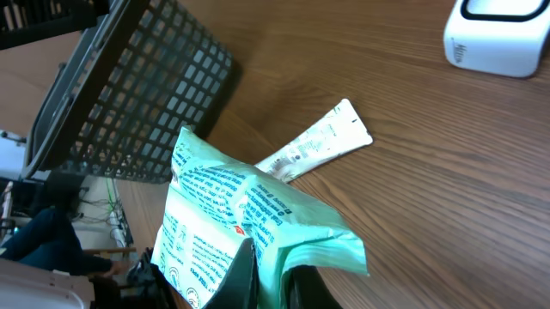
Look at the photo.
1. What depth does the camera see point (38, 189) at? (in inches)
103.4 inches
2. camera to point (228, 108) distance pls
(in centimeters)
64.1 centimeters
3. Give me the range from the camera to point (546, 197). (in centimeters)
25.5 centimeters
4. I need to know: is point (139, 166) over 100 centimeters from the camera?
no
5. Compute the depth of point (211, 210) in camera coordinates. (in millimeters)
118 millimeters
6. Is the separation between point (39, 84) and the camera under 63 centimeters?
no
